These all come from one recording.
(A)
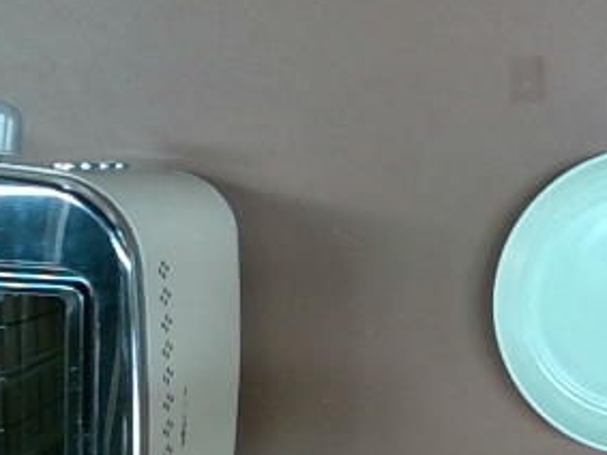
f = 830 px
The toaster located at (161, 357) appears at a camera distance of 41.8 cm.
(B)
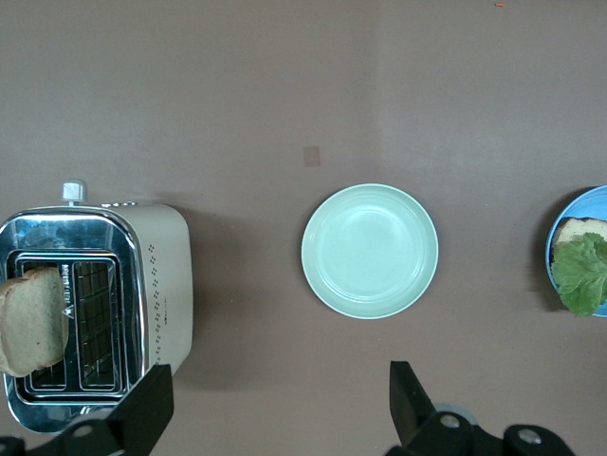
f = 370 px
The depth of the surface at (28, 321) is 36.3 cm.
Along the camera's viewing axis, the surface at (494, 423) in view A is 54.3 cm out.
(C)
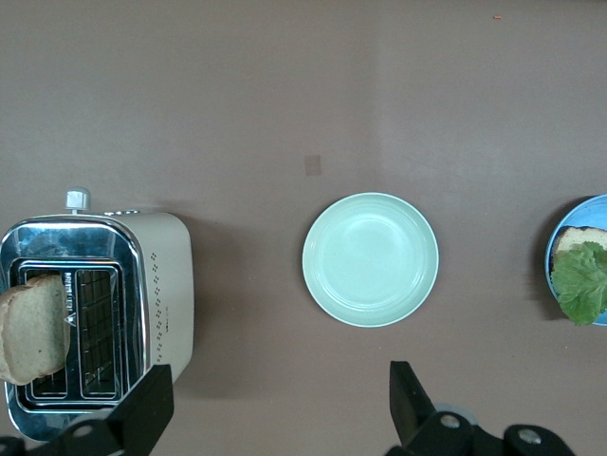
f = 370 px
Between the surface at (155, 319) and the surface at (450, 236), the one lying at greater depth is the surface at (450, 236).
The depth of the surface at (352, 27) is 53.2 cm.
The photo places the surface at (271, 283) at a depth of 56.3 cm.
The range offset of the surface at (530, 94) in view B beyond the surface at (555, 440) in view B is 44.2 cm.
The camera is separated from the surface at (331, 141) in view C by 54.6 cm.
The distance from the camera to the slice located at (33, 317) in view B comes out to 36.9 cm.
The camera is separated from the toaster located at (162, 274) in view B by 43.3 cm.
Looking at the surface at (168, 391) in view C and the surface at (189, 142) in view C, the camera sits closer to the surface at (168, 391) in view C.
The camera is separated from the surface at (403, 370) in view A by 55.2 cm.
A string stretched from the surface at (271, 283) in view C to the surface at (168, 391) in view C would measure 41.8 cm.
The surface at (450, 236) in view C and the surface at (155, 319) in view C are 42.5 cm apart.
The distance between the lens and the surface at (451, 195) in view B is 55.1 cm.
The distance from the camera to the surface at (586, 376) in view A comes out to 52.1 cm.
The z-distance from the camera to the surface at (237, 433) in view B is 58.8 cm.
